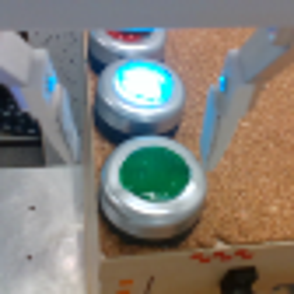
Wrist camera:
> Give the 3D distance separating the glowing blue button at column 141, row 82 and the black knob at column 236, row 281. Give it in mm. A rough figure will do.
About 170 mm
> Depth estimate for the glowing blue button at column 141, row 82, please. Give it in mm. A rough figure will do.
About 271 mm
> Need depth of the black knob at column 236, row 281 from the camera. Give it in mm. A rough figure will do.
About 288 mm
